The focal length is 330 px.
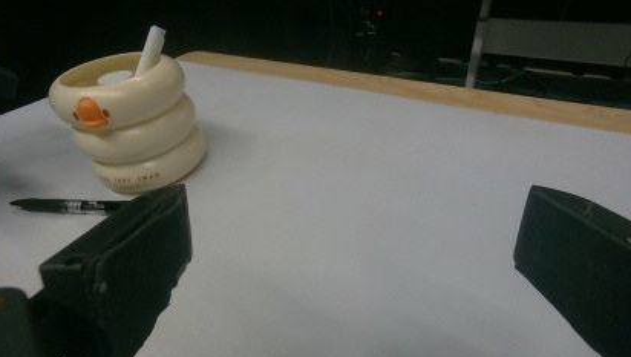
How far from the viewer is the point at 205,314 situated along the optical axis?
20.1cm

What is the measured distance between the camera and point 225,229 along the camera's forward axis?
256mm

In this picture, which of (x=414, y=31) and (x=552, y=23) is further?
(x=414, y=31)

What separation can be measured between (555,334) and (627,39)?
5.127 ft

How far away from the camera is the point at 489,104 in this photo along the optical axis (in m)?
0.407

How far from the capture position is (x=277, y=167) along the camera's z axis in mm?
312

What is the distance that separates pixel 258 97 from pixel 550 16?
149.4 cm

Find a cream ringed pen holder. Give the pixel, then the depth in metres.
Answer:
[127,126], 0.256 metres

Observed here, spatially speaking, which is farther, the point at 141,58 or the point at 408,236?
the point at 141,58

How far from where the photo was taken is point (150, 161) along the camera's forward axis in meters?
0.279

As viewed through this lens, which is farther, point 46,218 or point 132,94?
point 46,218

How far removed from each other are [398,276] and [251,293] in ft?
0.306

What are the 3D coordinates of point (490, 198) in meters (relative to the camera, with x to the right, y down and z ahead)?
(0.135, 0.015, 0.255)

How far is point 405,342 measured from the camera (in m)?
0.177

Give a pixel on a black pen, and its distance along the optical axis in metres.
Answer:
(66,204), 0.283 metres

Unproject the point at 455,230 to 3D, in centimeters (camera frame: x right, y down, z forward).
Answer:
(9.9, 3.7, 23.3)

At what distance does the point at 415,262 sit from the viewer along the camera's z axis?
0.216m

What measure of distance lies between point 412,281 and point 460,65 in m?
1.862

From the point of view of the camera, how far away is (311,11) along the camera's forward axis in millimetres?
1432
